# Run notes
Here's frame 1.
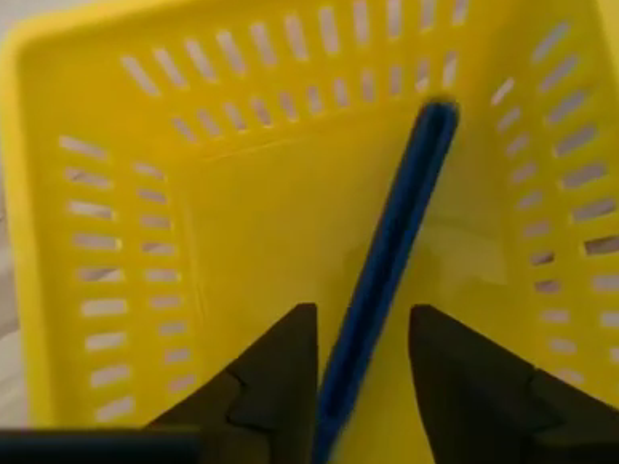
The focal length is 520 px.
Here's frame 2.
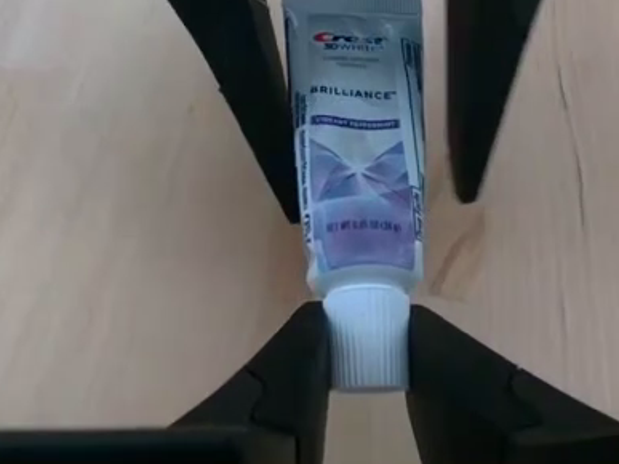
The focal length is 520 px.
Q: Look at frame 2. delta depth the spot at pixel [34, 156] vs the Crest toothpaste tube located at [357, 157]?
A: About 2.2 in.
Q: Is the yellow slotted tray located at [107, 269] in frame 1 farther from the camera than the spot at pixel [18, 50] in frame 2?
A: No.
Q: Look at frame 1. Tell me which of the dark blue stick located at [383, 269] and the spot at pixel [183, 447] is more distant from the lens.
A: The dark blue stick located at [383, 269].
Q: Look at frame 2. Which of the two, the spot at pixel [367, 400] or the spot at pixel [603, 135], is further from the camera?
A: The spot at pixel [603, 135].
